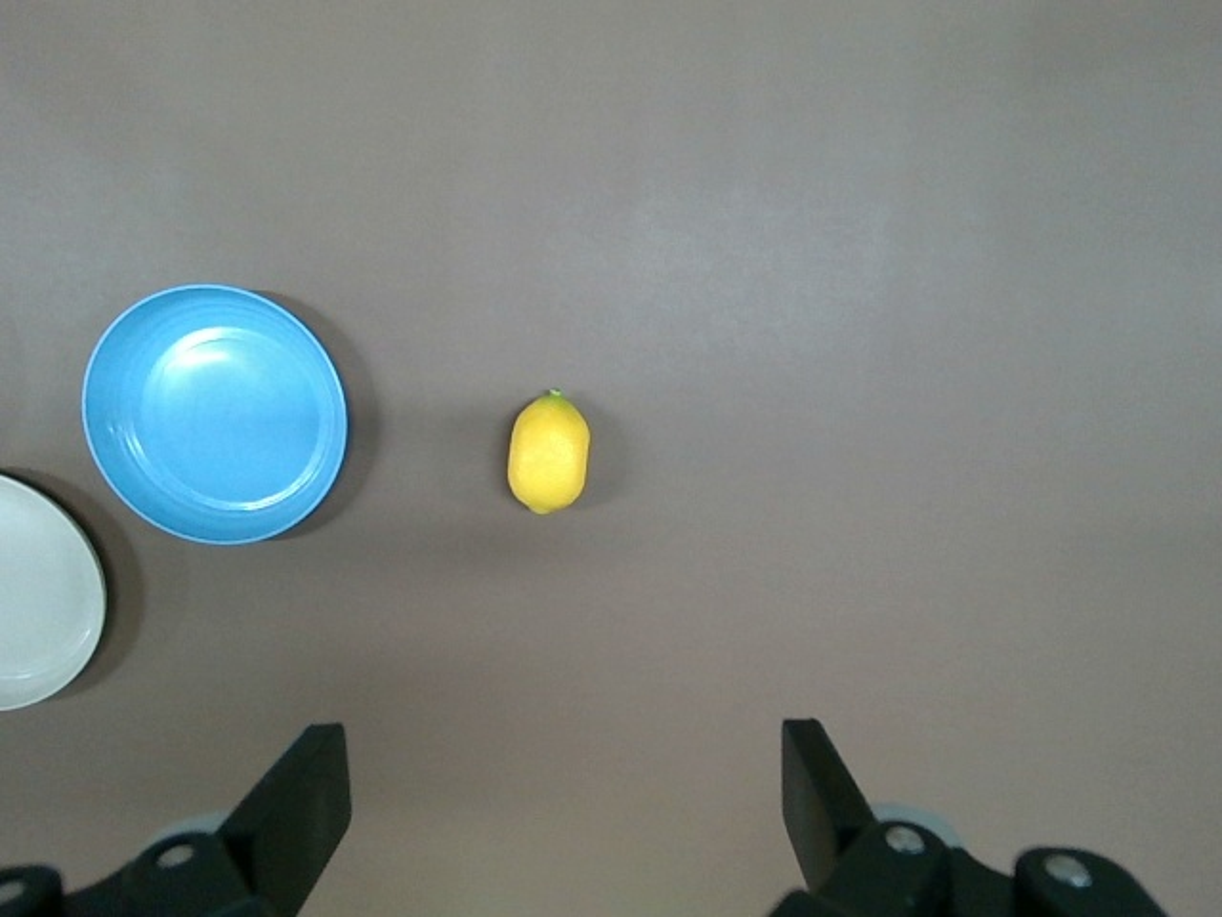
- Is a leftward sweep from the image centre the one that risks meeting the blue plate @ [214, 411]?
(A) yes
(B) no
- (A)
- If this photo were cut into a left photo and a right photo, which one, left or right, would the blue plate @ [214, 411] mostly fit into?
(A) left
(B) right
- (A)
